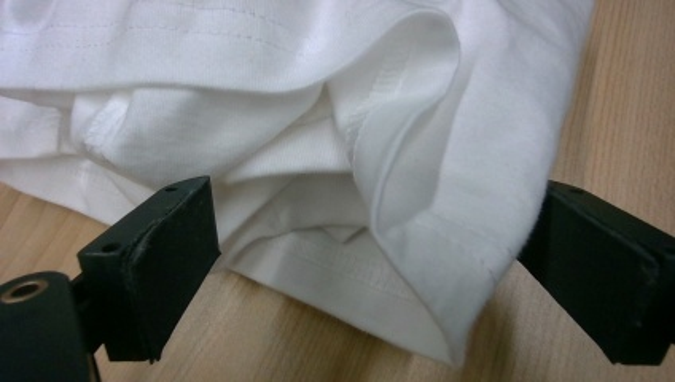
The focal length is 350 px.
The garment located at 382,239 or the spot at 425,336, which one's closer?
garment located at 382,239
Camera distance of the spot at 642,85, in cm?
14.3
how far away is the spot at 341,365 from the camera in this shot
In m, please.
0.112
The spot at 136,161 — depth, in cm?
9.8
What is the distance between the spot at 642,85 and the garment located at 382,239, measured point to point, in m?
0.144
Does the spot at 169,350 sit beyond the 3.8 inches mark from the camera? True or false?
True
